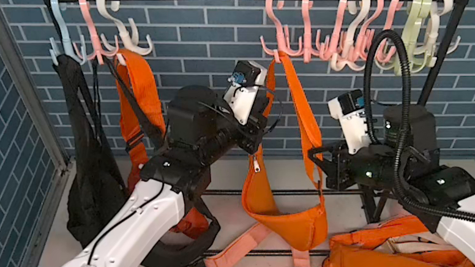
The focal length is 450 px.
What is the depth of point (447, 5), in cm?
66.1
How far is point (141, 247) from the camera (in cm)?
55.1
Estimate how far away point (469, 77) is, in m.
1.076
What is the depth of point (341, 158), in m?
0.681
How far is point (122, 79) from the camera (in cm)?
73.4
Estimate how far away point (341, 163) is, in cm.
68.5
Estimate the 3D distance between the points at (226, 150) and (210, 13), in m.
0.399
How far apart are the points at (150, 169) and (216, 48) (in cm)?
49.8
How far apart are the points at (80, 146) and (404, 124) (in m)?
0.525
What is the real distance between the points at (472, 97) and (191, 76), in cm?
69.7
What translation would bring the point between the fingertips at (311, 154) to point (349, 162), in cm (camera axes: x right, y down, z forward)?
5.0, 2.1, -8.7
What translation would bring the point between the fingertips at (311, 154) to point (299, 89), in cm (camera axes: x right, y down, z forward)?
-2.5, -10.2, -4.8
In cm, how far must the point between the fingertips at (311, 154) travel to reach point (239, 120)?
14.8
